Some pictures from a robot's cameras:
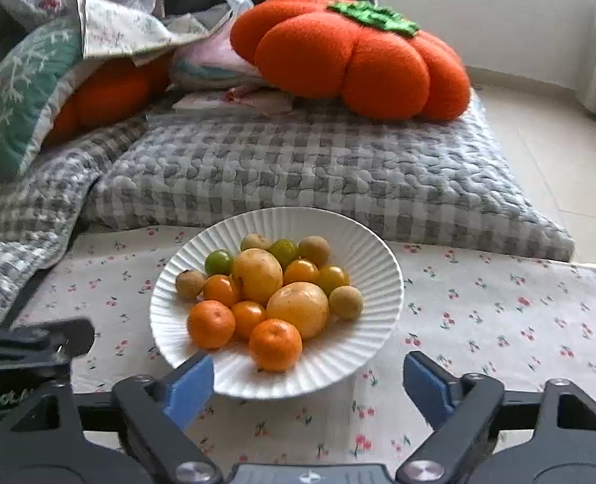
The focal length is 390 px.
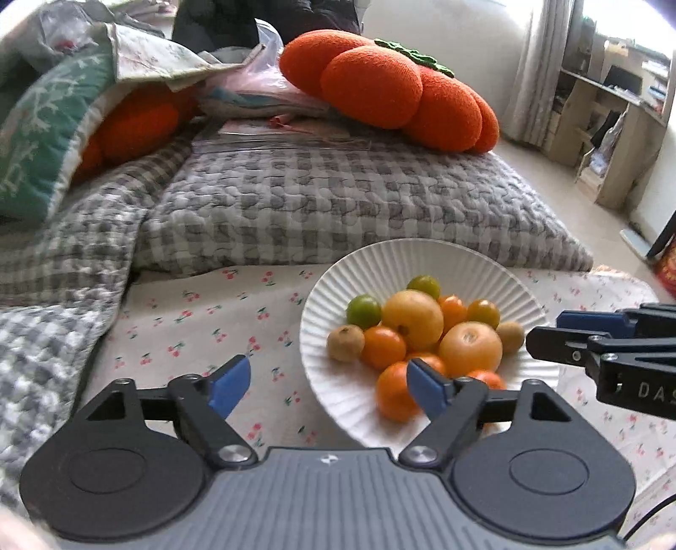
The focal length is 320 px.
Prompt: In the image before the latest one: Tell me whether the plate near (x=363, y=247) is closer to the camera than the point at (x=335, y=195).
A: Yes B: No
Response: A

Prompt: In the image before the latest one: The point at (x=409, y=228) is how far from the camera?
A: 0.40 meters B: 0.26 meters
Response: A

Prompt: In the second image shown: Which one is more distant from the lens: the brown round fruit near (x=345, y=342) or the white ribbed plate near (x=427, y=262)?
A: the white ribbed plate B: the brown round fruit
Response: A

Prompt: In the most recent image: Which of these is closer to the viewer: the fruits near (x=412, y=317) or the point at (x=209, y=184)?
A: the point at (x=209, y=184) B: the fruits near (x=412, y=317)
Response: B

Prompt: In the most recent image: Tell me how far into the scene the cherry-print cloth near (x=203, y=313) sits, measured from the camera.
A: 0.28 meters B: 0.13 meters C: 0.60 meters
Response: A

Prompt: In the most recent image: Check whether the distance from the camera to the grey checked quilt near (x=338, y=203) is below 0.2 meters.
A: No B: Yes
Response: A

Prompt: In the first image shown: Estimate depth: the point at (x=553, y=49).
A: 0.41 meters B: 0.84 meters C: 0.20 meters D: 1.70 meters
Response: D

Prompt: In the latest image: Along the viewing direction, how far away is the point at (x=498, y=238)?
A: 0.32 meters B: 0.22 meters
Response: A

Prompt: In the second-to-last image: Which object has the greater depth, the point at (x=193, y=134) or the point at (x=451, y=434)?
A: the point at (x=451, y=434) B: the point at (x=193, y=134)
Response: B

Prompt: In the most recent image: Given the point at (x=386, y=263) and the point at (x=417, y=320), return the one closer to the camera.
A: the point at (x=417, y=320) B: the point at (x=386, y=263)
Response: A

